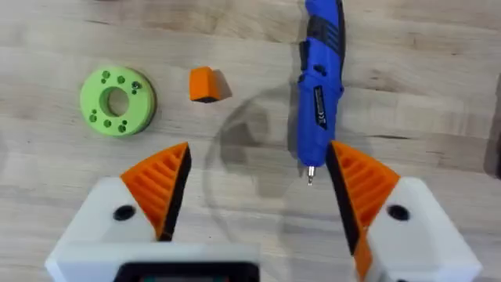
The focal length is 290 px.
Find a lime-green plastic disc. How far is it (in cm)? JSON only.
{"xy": [112, 77], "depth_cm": 35.2}
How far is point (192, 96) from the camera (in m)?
0.288
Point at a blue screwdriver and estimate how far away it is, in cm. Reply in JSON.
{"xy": [322, 48], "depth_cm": 32.9}
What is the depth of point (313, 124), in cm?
33.1
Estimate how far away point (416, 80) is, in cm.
36.7
